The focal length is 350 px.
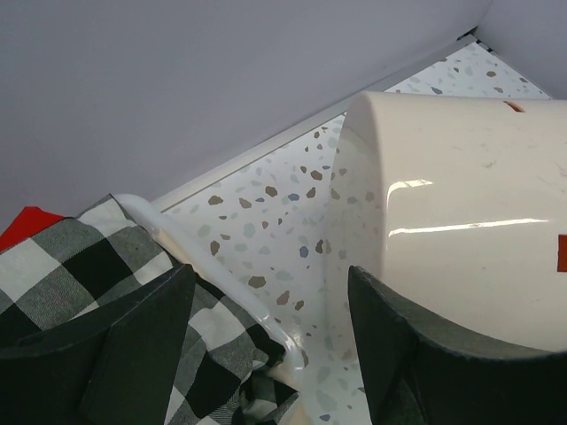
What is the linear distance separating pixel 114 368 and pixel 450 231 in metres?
0.186

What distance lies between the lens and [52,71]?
279mm

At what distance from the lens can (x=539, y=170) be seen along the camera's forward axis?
0.693 ft

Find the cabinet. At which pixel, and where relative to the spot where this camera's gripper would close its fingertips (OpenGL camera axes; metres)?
(461, 195), offset (0.111, 0.036, -0.058)

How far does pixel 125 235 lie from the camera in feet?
1.042

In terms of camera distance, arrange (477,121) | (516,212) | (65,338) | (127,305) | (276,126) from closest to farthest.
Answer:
(65,338) → (127,305) → (516,212) → (477,121) → (276,126)

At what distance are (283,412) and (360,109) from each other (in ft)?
0.753

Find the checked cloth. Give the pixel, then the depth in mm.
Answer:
(80, 266), 282 mm

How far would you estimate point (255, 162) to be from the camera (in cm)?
50.5

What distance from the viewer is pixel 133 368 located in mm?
89

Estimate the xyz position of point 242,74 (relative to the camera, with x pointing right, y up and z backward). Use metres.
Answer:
(-0.056, 0.168, -0.411)

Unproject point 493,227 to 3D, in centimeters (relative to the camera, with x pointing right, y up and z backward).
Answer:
(12.1, -0.7, -20.3)

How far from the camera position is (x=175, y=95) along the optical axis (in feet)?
1.232

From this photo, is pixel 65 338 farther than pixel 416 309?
No

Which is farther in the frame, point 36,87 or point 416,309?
point 36,87

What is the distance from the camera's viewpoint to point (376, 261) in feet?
0.699

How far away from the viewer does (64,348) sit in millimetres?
65

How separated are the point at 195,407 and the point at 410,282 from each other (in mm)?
175

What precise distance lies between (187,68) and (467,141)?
28.0 centimetres
